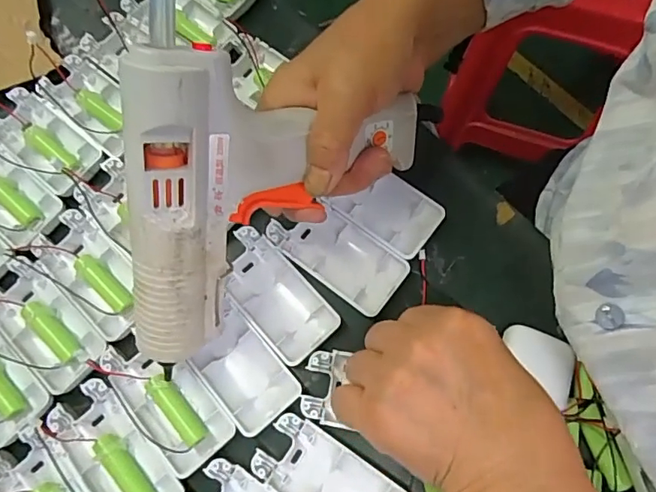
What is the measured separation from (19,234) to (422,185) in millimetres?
282

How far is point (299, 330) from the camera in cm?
33.9

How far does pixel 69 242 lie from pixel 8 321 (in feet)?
0.212

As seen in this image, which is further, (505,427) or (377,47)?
(377,47)

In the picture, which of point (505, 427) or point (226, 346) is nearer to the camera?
point (505, 427)

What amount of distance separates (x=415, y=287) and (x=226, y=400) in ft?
0.474

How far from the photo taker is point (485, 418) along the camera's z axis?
22.6 centimetres

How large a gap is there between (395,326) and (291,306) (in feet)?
0.288

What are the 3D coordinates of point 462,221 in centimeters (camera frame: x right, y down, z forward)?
(9.4, -1.7, 35.4)

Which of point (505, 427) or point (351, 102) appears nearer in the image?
point (505, 427)

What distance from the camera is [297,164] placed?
0.281 meters

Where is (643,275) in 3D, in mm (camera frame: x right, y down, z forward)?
(155, 15, 248)

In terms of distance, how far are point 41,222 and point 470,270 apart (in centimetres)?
29.9

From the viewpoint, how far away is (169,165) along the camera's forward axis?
0.252 m

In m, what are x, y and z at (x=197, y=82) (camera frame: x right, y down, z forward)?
(-0.058, -0.073, 0.229)

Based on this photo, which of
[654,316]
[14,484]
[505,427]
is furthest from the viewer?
[14,484]

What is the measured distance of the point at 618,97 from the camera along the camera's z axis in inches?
10.87

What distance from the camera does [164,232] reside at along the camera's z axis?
256 millimetres

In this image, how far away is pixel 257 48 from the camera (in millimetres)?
389

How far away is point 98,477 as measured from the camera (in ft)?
1.024

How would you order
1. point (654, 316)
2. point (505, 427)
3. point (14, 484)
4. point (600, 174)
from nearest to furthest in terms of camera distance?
point (505, 427), point (654, 316), point (600, 174), point (14, 484)

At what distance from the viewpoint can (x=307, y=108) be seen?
0.912 feet

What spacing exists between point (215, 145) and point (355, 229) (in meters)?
0.128
